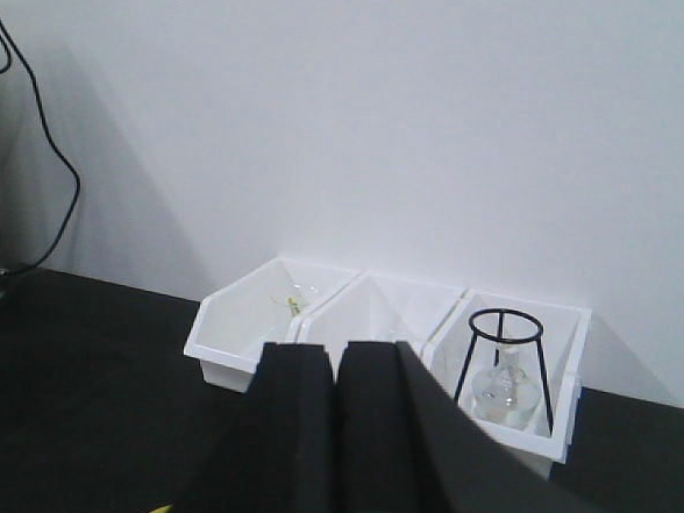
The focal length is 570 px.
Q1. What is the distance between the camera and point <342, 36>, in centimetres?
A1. 76.7 centimetres

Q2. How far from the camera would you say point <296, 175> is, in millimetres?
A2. 870 millimetres

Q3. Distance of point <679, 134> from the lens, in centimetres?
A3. 63.1 centimetres

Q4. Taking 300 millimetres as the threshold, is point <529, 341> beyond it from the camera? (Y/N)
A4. Y

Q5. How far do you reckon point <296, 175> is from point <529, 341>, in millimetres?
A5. 423 millimetres

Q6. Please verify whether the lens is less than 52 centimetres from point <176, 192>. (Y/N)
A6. N

